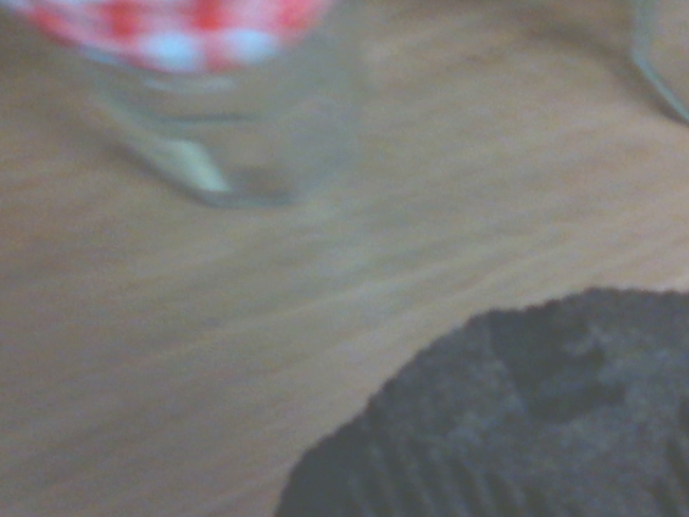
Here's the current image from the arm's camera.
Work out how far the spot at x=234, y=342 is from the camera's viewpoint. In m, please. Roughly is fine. 0.27
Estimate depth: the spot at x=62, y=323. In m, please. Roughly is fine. 0.28
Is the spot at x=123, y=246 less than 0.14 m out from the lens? No
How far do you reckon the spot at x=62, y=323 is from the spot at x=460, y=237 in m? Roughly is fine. 0.11
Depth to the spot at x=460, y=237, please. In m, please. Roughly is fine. 0.28
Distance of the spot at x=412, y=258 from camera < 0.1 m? No
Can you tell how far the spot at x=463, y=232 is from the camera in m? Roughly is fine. 0.28
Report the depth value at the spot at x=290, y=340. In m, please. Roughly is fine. 0.27
